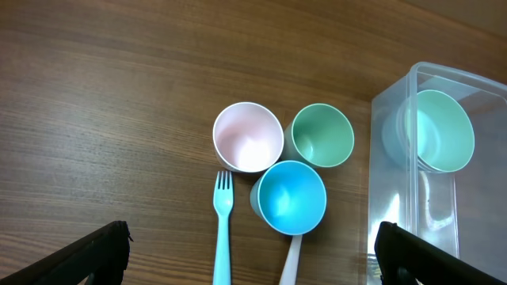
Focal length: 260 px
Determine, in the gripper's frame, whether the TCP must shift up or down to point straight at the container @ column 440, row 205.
Down
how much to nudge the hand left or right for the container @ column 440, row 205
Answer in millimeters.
Right by 298 mm
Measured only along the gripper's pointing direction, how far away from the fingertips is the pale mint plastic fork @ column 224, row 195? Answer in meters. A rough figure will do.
Roughly 0.19 m
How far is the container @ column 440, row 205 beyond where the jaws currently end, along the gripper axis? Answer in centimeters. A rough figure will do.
Roughly 25 cm
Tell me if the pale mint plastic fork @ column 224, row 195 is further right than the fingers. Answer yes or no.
No
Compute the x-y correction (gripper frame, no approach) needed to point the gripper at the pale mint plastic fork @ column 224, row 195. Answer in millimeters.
Left by 37 mm; down by 131 mm
